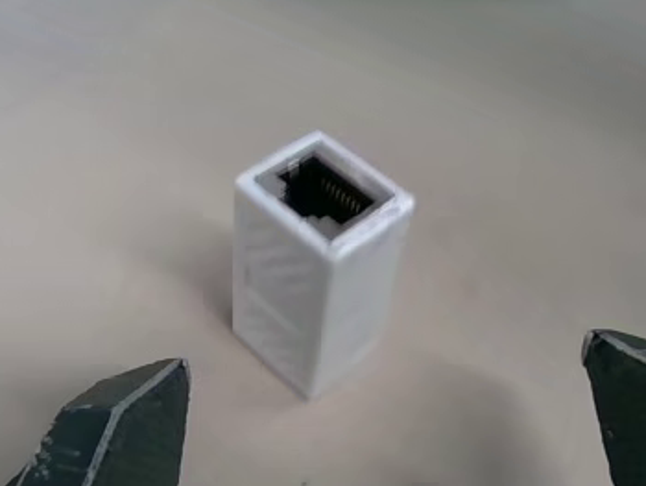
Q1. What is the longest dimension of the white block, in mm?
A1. roughly 37 millimeters

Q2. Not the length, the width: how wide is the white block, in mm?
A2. roughly 23 millimeters

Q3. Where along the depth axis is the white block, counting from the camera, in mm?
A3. roughly 101 millimeters

